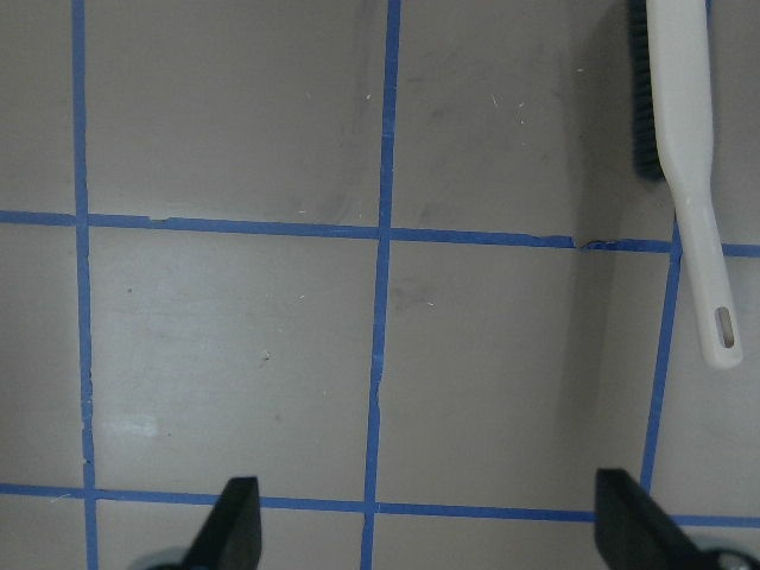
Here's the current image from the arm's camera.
Question: Please say if the brush is on the left or right of the tool.
[1] left
[2] right
Answer: 2

Question: Along the tool's pointing axis, how far past the tip is the brush?
[1] 0.398 metres
[2] 0.237 metres
Answer: 2

Question: Is it an upward or downward move in the gripper's image to point at the brush?
[1] down
[2] up
Answer: 2

